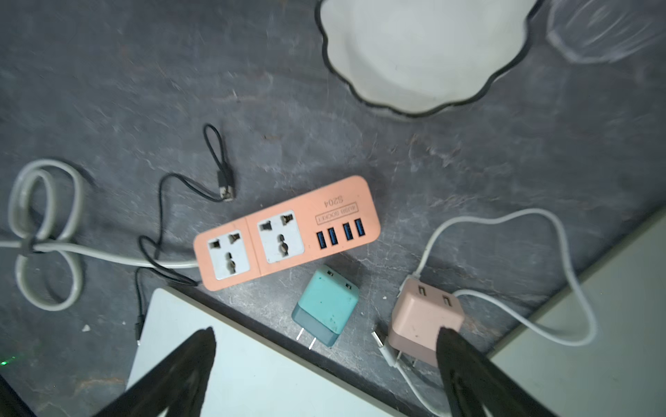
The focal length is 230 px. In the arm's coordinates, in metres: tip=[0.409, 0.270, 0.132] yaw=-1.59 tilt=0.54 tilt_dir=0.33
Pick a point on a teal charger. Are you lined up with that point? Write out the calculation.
Teal charger: at (326, 303)
Where the gripper would land: (354, 275)
Offset right in the picture: about -0.020 m
Offset up in the picture: about -0.016 m
Picture right, in the arm's axes = (cos(yaw), sin(yaw)) = (cos(-1.59), sin(-1.59)) = (-0.019, -1.000)
Picture up, in the arm's axes = (-sin(yaw), cos(yaw)) = (1.000, -0.019)
Move = offset right * picture right + offset up * picture up = -0.020 * (-0.019, -1.000) + (-0.016) * (1.000, -0.019) = (-0.016, 0.020) m
Target = tip + move = (0.409, 0.270) + (-0.016, 0.020) = (0.393, 0.290) m
Distance to move = sqrt((-0.016)^2 + 0.020^2) = 0.026 m
Lined up (within 0.02 m)? 0.026 >= 0.02, so no
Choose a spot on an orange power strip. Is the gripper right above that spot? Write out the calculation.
Orange power strip: at (288, 233)
Where the gripper would land: (354, 275)
Offset right in the picture: about -0.050 m
Offset up in the picture: about 0.035 m
Picture right, in the arm's axes = (cos(yaw), sin(yaw)) = (cos(-1.59), sin(-1.59)) = (-0.019, -1.000)
Picture up, in the arm's axes = (-sin(yaw), cos(yaw)) = (1.000, -0.019)
Move = offset right * picture right + offset up * picture up = -0.050 * (-0.019, -1.000) + 0.035 * (1.000, -0.019) = (0.036, 0.049) m
Target = tip + move = (0.409, 0.270) + (0.036, 0.049) = (0.445, 0.319) m
Distance to move = sqrt(0.036^2 + 0.049^2) = 0.061 m
Lined up (within 0.02 m)? 0.061 >= 0.02, so no
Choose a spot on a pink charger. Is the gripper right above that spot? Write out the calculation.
Pink charger: at (421, 317)
Where the gripper would land: (354, 275)
Offset right in the picture: about 0.051 m
Offset up in the picture: about -0.018 m
Picture right, in the arm's axes = (cos(yaw), sin(yaw)) = (cos(-1.59), sin(-1.59)) = (-0.019, -1.000)
Picture up, in the arm's axes = (-sin(yaw), cos(yaw)) = (1.000, -0.019)
Move = offset right * picture right + offset up * picture up = 0.051 * (-0.019, -1.000) + (-0.018) * (1.000, -0.019) = (-0.019, -0.051) m
Target = tip + move = (0.409, 0.270) + (-0.019, -0.051) = (0.390, 0.219) m
Distance to move = sqrt((-0.019)^2 + (-0.051)^2) = 0.054 m
Lined up (within 0.02 m)? 0.054 >= 0.02, so no
